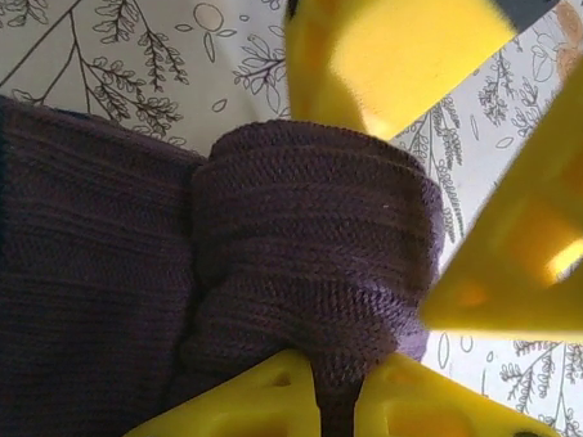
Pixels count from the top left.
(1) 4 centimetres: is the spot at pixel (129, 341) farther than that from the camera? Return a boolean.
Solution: True
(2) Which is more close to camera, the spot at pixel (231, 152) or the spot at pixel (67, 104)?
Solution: The closer one is the spot at pixel (231, 152).
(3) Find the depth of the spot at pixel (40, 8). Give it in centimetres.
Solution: Roughly 12.0 centimetres from the viewpoint.
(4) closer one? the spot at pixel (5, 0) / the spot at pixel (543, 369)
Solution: The closer one is the spot at pixel (5, 0).
